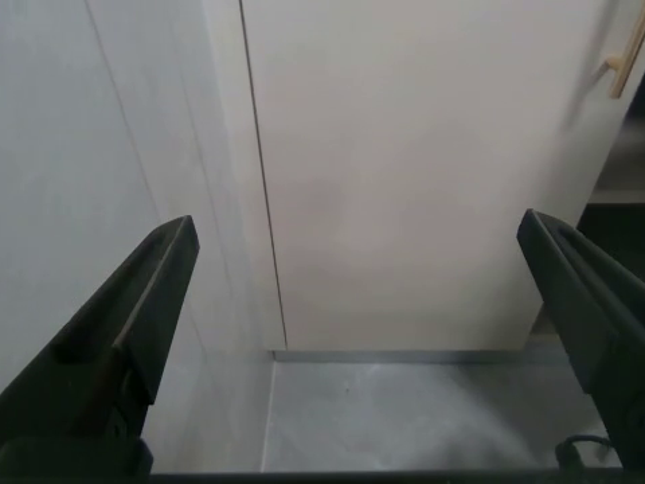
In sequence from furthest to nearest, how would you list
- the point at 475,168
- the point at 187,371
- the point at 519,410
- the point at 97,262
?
the point at 519,410 > the point at 475,168 > the point at 187,371 > the point at 97,262

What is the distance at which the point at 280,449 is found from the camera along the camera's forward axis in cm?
72.9

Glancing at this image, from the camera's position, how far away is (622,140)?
53.3 centimetres

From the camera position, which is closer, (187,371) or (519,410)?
(187,371)

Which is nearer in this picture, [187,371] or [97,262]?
[97,262]

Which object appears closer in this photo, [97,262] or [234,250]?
[97,262]

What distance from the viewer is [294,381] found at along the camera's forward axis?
0.82 m

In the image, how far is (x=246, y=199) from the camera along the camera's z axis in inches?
22.93

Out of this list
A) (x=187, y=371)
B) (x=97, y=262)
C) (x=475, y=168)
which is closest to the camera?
(x=97, y=262)

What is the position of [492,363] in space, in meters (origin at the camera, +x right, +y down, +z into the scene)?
(0.337, 0.241, 0.852)

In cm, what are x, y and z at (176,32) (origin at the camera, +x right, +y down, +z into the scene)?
(-12.7, -18.2, 38.1)

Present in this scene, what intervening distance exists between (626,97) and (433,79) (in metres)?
0.23

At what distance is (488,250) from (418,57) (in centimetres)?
30.1

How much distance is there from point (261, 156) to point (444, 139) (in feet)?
0.74

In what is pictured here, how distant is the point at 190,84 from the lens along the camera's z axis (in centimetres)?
41.0

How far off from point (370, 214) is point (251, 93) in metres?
0.22

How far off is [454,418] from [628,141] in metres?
0.53

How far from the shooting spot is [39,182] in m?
0.22

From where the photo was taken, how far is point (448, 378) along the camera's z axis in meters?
0.85

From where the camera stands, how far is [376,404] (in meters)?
0.80

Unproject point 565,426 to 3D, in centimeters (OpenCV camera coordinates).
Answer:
(44.3, 33.7, 77.6)

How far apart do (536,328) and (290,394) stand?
465mm

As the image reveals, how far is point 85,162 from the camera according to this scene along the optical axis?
0.26m
